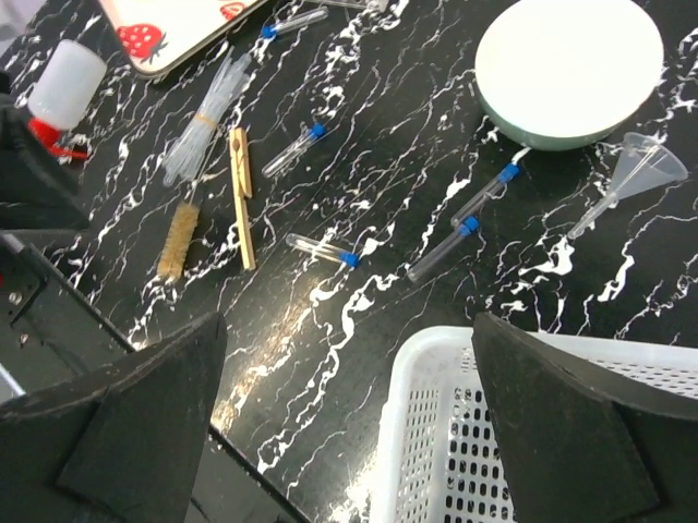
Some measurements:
Is the bowl seen at (568, 65) in excess of 20 centimeters from the lens?
Yes.

Estimate the distance from the camera to the surface at (416, 362).
The z-distance from the camera to the surface at (416, 362) is 32.2 centimeters.

Does the surface at (137, 439) or the surface at (93, 168) sit farther from the camera?
Of the surface at (137, 439) and the surface at (93, 168), the camera is farther from the surface at (93, 168).

